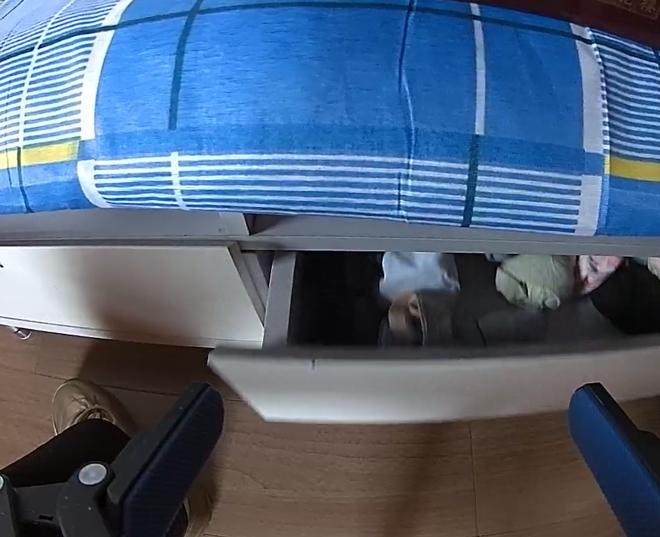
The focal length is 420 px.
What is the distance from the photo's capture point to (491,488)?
1.348ft

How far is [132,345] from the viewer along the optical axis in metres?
0.535

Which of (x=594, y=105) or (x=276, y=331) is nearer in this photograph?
(x=594, y=105)

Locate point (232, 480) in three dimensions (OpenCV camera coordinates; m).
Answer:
(-0.124, 0.248, 0.440)

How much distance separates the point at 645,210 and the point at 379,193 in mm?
96

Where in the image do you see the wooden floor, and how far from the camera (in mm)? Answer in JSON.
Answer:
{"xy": [365, 501], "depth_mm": 419}

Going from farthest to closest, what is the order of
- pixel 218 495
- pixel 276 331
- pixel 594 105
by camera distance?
pixel 218 495 > pixel 276 331 > pixel 594 105

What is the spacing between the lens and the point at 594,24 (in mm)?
111

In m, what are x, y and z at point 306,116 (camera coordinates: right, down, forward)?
(-0.008, -0.046, 0.121)

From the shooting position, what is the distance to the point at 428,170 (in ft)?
0.399

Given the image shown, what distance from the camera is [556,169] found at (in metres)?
0.117

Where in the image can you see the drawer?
(466, 386)

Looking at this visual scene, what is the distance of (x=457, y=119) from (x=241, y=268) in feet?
0.655

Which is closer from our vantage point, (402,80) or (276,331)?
(402,80)

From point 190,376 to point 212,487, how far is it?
0.475 ft

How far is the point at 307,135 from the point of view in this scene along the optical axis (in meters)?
0.122

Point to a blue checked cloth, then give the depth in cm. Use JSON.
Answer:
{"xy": [291, 95], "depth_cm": 12.0}

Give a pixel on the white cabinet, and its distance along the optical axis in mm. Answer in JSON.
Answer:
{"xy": [81, 288], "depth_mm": 323}

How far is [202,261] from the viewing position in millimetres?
278

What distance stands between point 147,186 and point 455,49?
0.372ft

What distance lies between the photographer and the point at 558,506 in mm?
386
